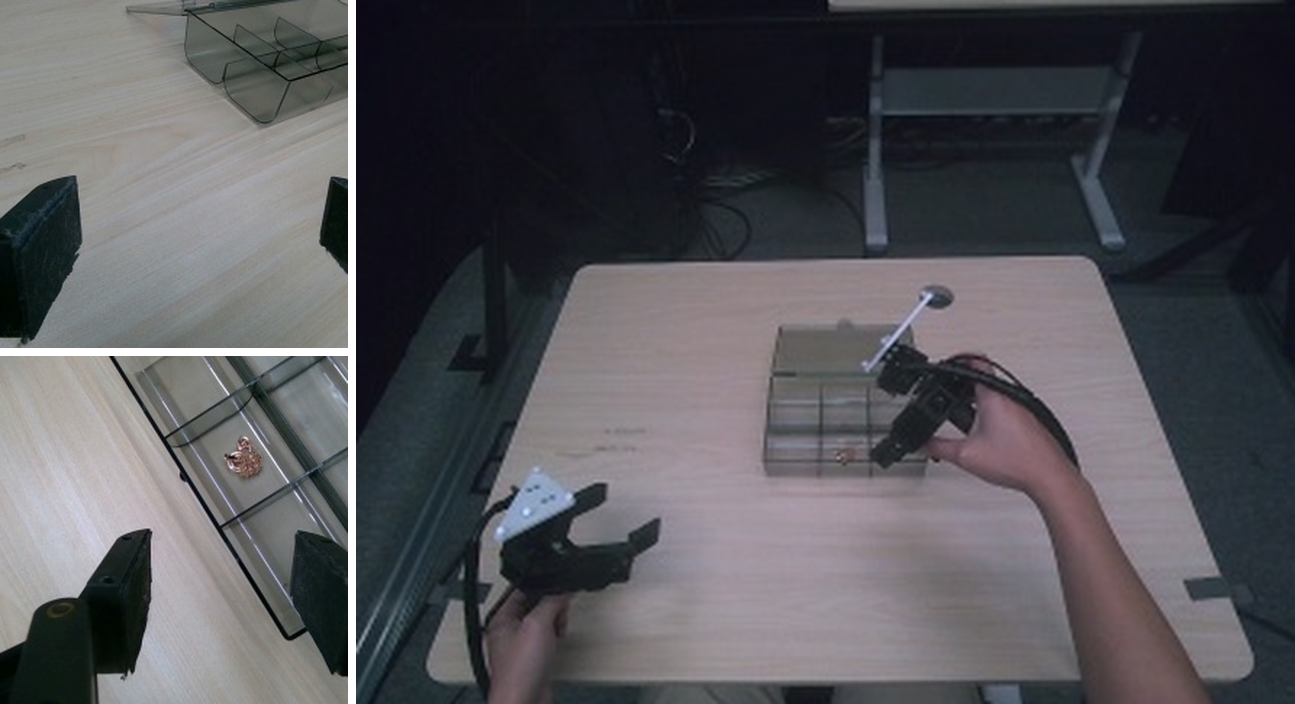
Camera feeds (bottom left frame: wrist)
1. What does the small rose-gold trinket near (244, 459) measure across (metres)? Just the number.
0.019
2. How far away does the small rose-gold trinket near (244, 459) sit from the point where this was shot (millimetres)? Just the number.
193
